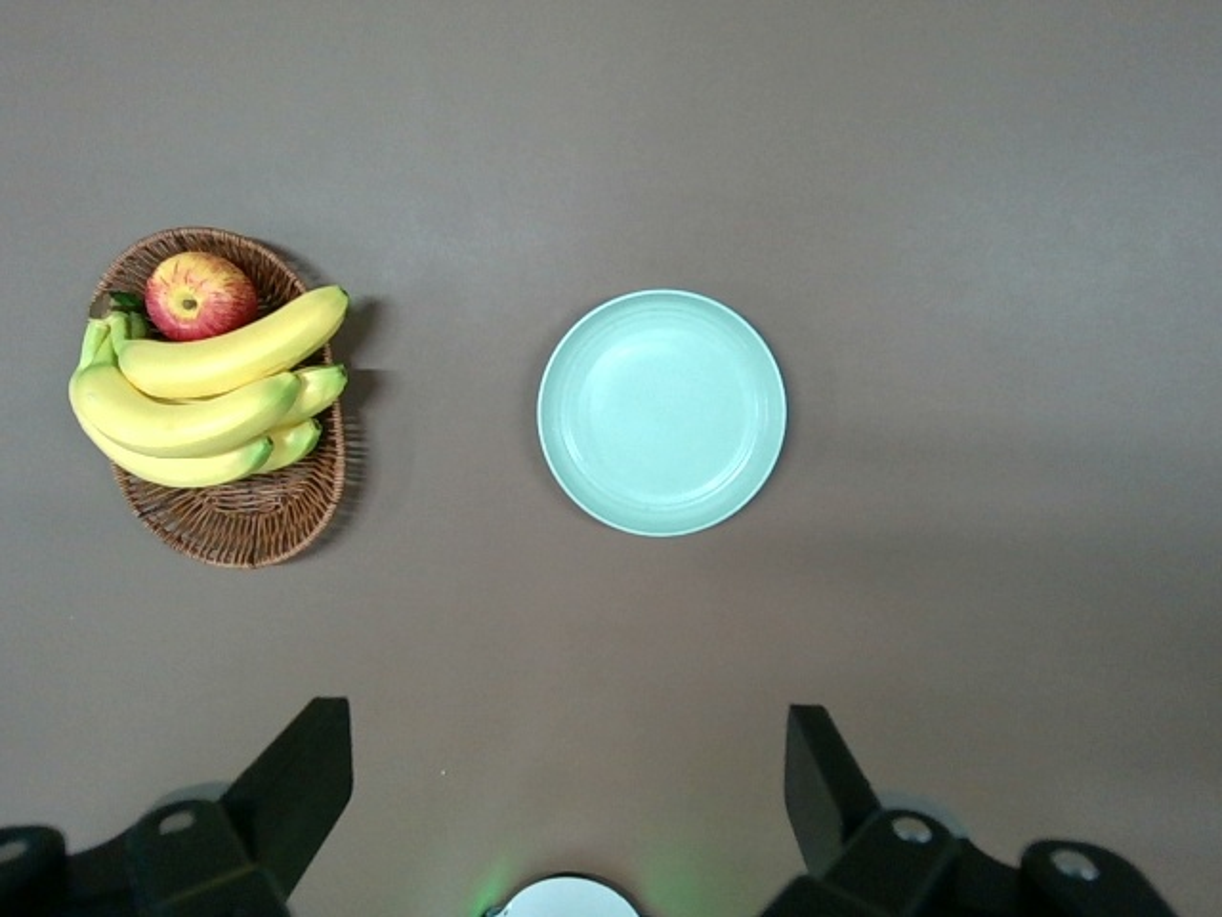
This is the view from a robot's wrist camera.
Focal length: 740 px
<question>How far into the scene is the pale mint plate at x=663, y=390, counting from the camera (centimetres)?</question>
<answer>61.3 centimeters.</answer>
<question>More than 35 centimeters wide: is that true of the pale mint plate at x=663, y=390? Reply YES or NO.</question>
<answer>NO.</answer>
